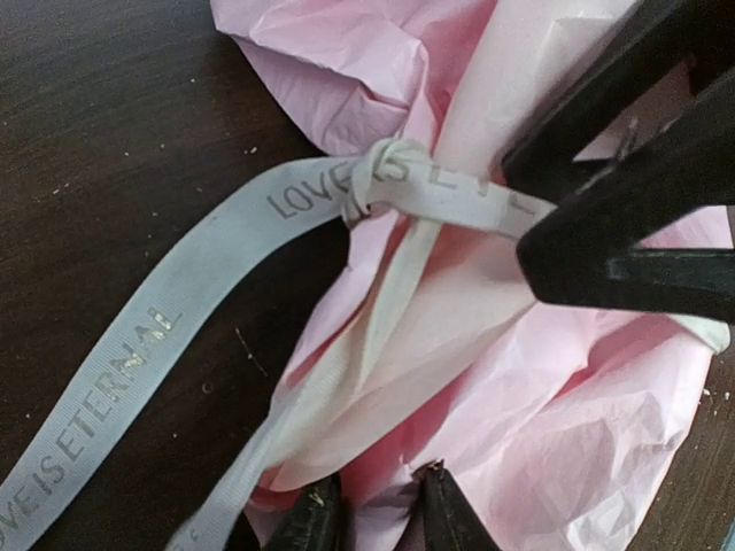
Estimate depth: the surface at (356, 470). About 8.7 cm.
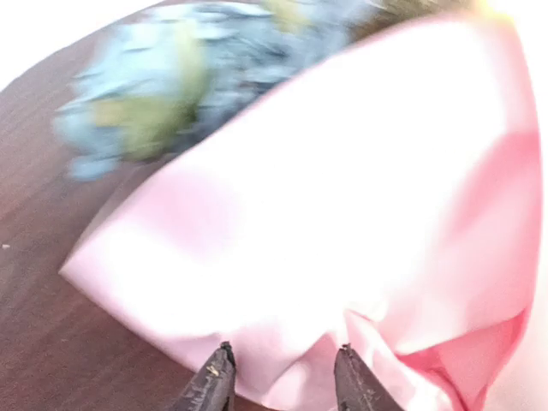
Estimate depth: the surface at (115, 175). About 16.7 cm.
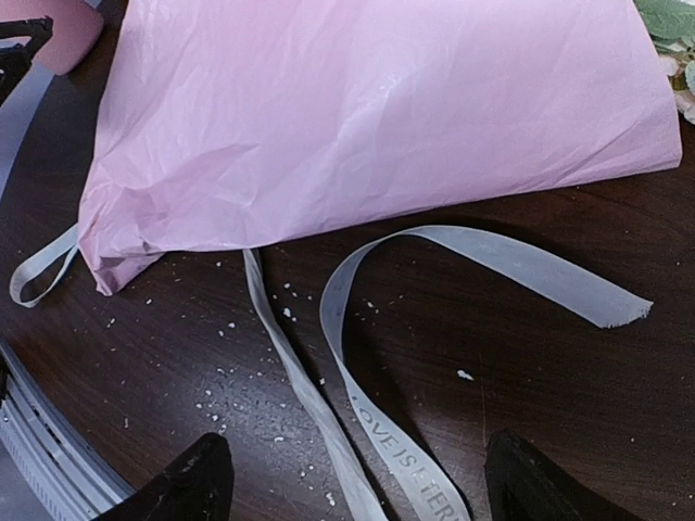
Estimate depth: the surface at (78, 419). About 25.4 cm.
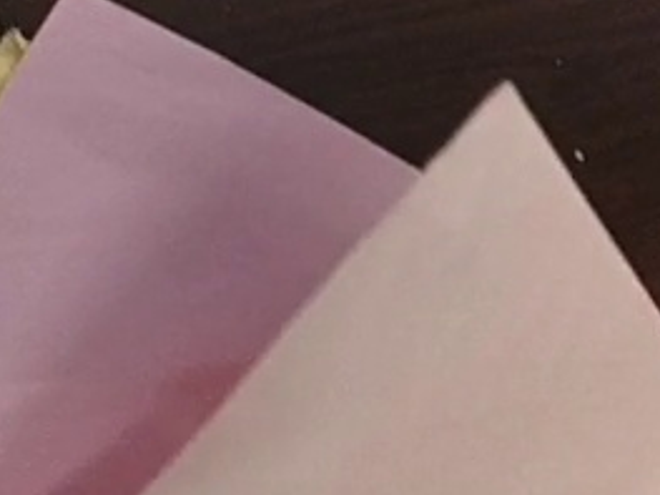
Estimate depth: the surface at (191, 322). About 14.1 cm.
